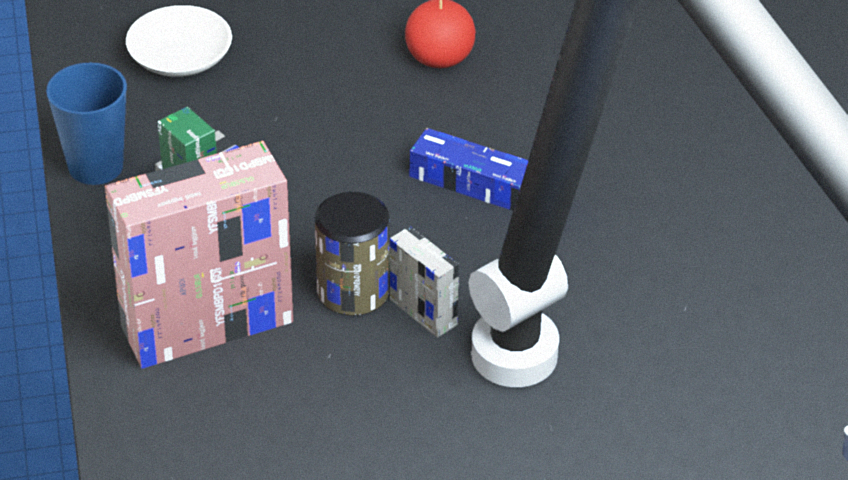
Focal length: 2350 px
- Camera-to-bowl at (179, 40) range? Tell me briefly.
- Somewhere near 2.69 meters.
- Guess how far the point at (188, 317) is from the lens. Tell me briefly.
- About 2.30 meters.
- Okay, the box at (467, 168) versus the point at (34, 143): which one's closer to the camera? Tell me briefly.
- The box at (467, 168) sits closer.
